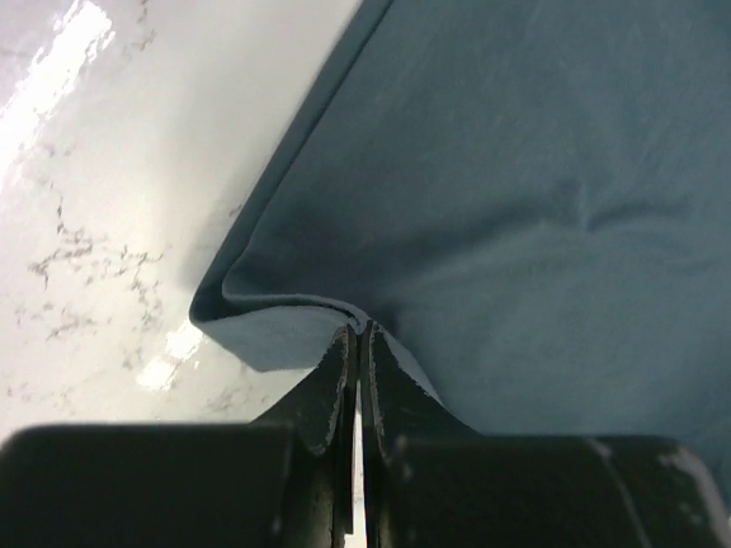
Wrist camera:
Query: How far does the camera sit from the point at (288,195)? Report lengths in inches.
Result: 8.3 in.
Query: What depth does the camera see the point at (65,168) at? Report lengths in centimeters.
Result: Depth: 17.9 cm.
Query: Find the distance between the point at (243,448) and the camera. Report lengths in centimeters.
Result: Around 3.3 cm.
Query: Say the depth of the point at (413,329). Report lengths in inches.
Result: Close to 10.5 in.
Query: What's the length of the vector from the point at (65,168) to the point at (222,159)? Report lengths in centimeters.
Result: Somewhere around 5.6 cm.
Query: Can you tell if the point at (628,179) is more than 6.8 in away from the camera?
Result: yes
